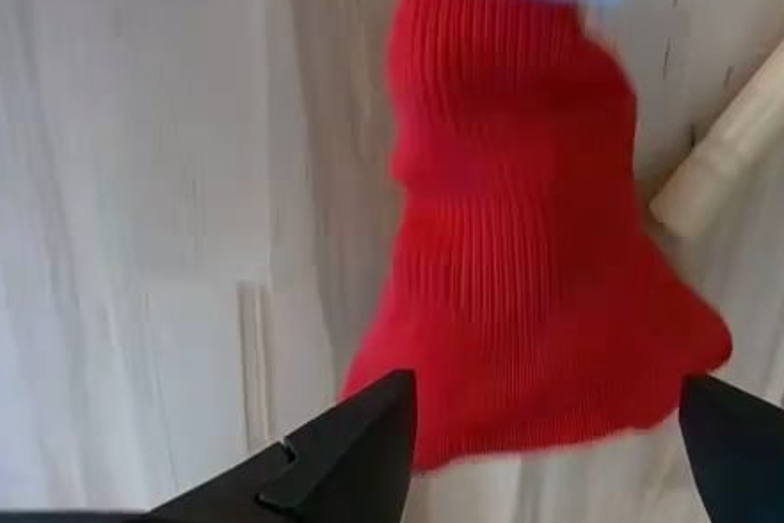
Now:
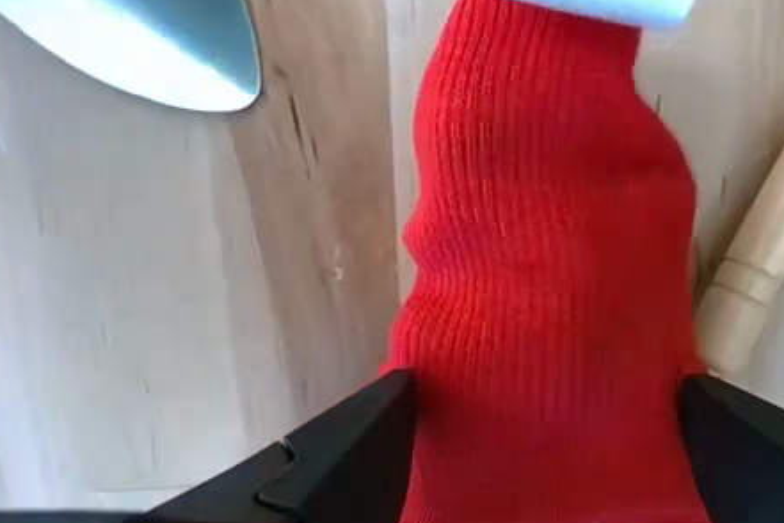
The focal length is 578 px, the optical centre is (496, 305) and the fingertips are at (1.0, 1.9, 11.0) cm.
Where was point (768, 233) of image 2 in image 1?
[747, 119]
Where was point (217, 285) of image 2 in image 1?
[261, 110]
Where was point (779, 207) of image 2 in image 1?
[764, 95]
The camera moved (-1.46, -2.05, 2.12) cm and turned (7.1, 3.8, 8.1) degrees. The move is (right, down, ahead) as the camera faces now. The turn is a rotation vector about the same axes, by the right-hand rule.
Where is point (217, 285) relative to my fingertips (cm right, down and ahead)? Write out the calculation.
Same point in image 1: (261, 110)
Lens distortion: small
Without the rotation = (261, 110) rotated by (-7.1, -3.8, -8.1) degrees = (203, 219)
Disparity in y = 219 − 285 = -66 px
Pixels from centre = 219 − 305 = -86 px
Depth = (focal length × move down − pixels from centre × move ahead) ÷ disparity = (578 × (-2.05) − (-86) × 2.12) ÷ (-66) = (-1184.9 − (-182.32)) ÷ (-66) = -1002.58 ÷ (-66) = 15.2 cm
Right of the camera = (x − centre x) × depth ÷ focal length = (217 − 496) × 15.2 ÷ 578 = -7.3 cm
Down from the camera = (y − centre y) × depth ÷ focal length = (285 − 305) × 15.2 ÷ 578 = -0.5 cm
Offset = (right, down, depth) − fingertips = (-7.3, -0.5, 15.2) − (1.0, 1.9, 11.0) = (-8.3, -2.4, 4.2) cm
If I closed now, would that point be between the fingertips? no
